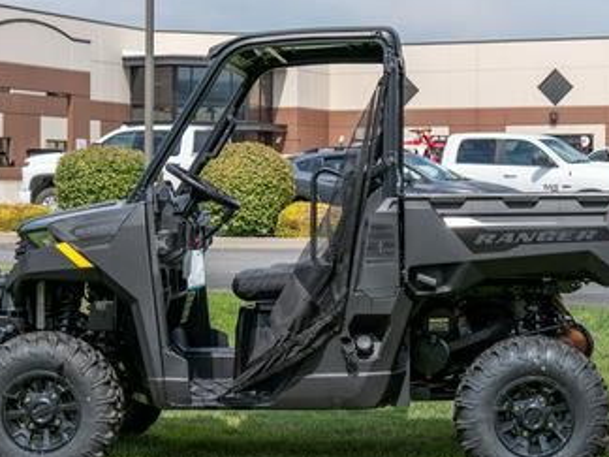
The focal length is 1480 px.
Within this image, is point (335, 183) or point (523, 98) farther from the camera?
point (523, 98)

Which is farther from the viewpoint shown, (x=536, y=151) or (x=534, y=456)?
(x=536, y=151)

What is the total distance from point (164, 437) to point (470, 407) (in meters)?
2.21

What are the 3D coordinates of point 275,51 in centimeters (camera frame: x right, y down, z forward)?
(-15, -90, 750)

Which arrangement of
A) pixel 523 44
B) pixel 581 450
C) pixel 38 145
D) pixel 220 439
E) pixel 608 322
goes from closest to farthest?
pixel 581 450, pixel 220 439, pixel 608 322, pixel 38 145, pixel 523 44

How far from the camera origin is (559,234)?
22.7ft

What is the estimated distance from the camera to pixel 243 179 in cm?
2513

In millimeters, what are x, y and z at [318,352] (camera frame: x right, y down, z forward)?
(66, 582, 6973)

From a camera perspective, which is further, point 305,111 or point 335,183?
point 305,111

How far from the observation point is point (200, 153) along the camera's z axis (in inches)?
298

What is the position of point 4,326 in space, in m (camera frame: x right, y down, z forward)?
(-1.51, 0.49, 7.47)

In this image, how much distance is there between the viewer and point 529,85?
198 ft

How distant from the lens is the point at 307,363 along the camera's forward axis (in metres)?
7.00

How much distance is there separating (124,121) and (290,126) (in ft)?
22.3

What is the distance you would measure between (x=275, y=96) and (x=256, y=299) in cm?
5245

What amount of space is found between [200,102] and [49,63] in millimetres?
43905

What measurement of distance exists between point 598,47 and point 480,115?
18.1 ft

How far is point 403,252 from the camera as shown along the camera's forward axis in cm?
693

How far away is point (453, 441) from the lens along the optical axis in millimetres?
8130

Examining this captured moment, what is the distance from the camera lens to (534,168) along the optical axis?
2837cm

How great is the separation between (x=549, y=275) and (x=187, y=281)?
179 centimetres

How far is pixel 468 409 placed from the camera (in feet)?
22.5

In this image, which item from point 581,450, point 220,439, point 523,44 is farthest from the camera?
point 523,44
